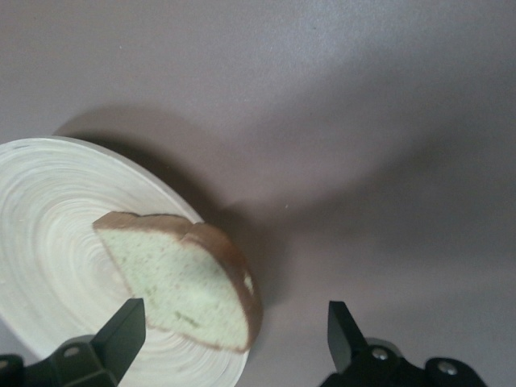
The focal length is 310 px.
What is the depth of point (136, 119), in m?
0.249
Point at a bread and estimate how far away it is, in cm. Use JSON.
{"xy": [190, 274], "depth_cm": 22.0}
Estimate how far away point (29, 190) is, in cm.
27.9
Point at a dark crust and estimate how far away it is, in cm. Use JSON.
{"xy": [208, 237], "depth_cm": 20.3}
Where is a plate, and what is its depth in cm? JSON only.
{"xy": [61, 285], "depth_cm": 33.9}
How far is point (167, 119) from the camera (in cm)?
24.0
